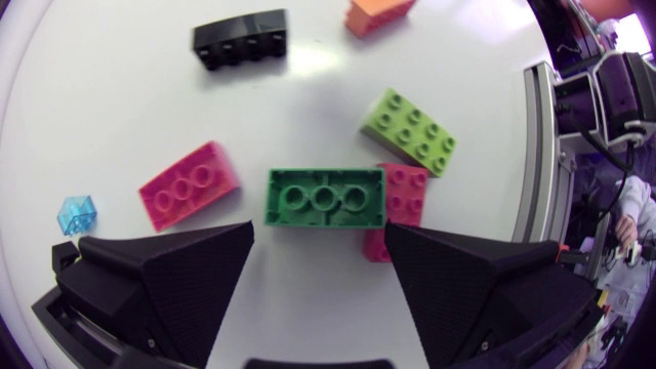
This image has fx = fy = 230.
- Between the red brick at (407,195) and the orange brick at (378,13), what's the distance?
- 12.3 cm
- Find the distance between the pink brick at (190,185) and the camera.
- 12.4 cm
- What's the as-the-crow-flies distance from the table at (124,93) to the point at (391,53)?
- 22.5 cm
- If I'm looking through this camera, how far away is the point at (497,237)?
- 16.3 cm
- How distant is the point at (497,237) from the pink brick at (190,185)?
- 25.4 cm
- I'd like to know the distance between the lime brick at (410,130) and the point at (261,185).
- 10.1 cm
